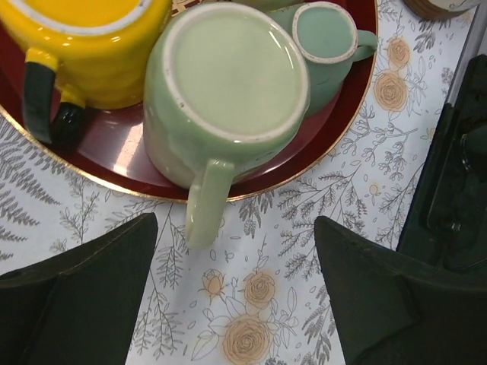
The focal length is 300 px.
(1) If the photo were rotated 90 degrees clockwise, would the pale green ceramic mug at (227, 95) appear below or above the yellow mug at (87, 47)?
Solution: below
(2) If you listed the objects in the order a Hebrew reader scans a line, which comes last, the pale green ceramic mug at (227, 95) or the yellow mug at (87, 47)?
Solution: the yellow mug
